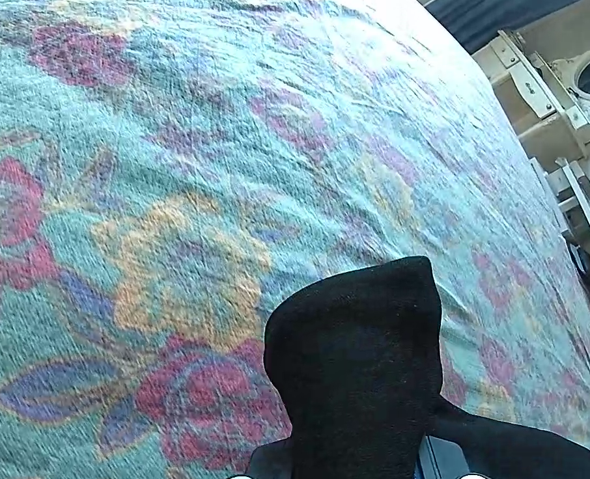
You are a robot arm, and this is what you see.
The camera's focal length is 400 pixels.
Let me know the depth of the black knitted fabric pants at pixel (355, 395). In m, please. approx. 0.091 meters
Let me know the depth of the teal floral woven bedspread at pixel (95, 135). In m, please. approx. 0.162 meters
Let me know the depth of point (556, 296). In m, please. approx. 0.541 meters
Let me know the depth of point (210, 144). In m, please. approx. 0.209 meters
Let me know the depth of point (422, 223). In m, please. approx. 0.325 meters
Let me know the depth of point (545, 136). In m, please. approx. 1.931 meters
